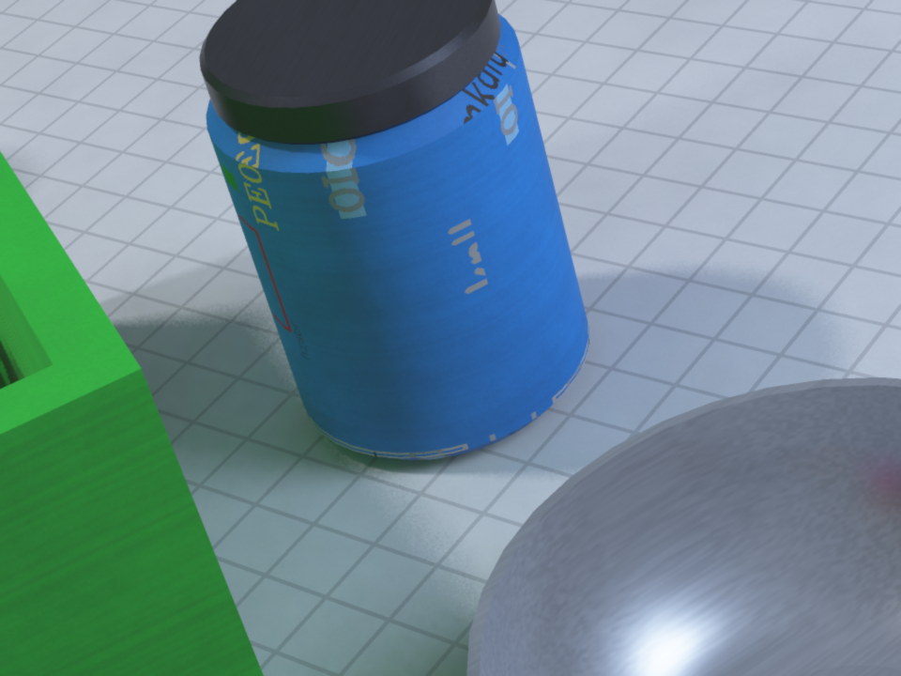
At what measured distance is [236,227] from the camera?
78.7 cm

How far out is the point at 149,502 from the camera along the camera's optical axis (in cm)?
44.9

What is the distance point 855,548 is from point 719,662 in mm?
44

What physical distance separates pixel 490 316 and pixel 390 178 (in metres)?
0.056

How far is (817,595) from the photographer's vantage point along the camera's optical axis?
0.570 m

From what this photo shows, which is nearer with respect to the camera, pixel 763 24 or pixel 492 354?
pixel 492 354

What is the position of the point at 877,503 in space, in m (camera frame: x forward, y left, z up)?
(0.569, -0.106, -0.041)

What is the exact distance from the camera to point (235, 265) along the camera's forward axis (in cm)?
76.9

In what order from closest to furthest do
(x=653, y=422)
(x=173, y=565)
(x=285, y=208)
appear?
1. (x=173, y=565)
2. (x=285, y=208)
3. (x=653, y=422)

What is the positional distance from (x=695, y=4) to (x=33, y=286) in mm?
423

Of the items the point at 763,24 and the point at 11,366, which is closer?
the point at 11,366

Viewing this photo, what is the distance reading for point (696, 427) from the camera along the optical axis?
0.567 meters

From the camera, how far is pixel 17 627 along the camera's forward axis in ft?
1.477

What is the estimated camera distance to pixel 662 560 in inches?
22.45

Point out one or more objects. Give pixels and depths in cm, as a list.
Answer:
- jar (398, 216): 60.6 cm

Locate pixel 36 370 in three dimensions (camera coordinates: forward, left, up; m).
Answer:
(0.508, 0.092, -0.007)

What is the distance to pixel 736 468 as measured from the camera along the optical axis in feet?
1.879

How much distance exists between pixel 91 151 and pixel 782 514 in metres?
0.370
